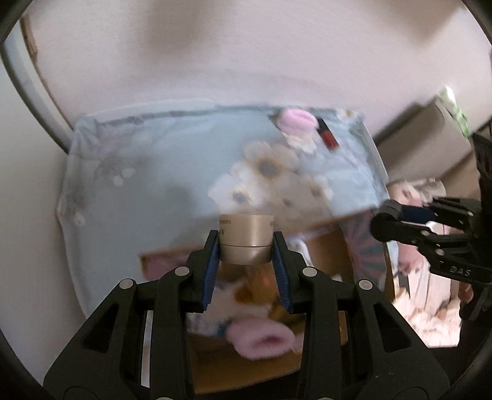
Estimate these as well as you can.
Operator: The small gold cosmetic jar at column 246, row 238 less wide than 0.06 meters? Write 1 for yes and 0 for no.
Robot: 1
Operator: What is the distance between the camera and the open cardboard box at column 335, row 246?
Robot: 31.1 centimeters
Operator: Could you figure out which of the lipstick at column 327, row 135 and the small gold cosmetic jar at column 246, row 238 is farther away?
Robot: The lipstick
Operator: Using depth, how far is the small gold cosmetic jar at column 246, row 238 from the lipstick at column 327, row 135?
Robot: 39.0 centimeters
